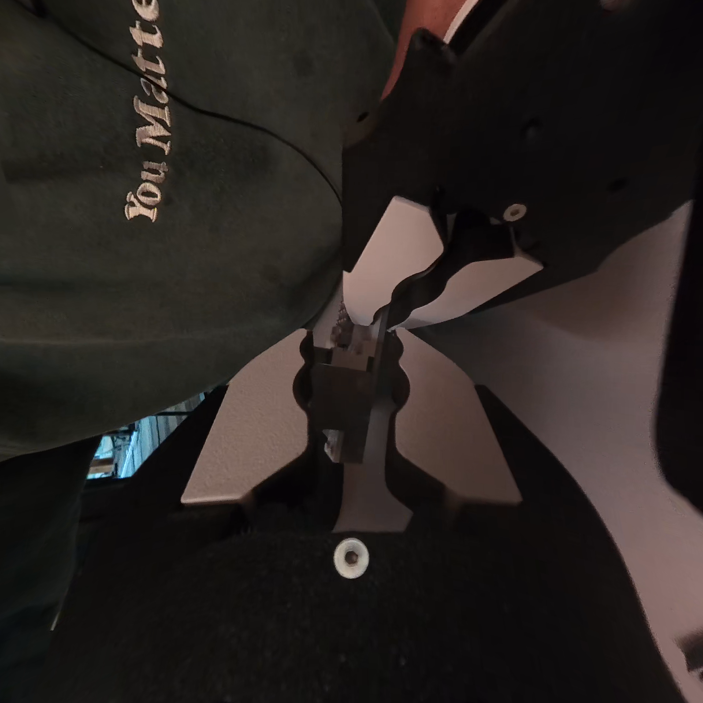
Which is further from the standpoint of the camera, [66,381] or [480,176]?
[66,381]

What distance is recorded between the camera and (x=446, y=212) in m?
0.09

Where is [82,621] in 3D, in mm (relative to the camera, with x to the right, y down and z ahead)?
(-42, 42, 46)

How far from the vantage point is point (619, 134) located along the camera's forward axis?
0.203 feet

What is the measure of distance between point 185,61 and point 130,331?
0.509ft

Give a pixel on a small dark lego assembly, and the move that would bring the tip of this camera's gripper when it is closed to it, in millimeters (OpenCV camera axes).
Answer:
(344, 395), offset (-4, 30, 1)

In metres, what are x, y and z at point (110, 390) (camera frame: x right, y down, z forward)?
(-0.164, 0.026, 0.200)

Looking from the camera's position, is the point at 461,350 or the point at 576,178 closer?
the point at 576,178

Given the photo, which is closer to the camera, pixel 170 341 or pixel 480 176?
pixel 480 176

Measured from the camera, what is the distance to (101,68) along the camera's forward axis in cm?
14.1

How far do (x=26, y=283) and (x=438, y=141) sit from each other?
0.703 ft

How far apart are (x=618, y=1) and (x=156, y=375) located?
0.857 feet

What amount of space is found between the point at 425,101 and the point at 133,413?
25.8 centimetres

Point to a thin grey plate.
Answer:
(380, 366)

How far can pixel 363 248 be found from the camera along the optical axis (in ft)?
0.35

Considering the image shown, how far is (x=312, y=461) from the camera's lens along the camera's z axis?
0.242 ft

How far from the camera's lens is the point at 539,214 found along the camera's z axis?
0.08m

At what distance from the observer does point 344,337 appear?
0.18m

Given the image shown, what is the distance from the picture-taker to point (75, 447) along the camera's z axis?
0.23 metres
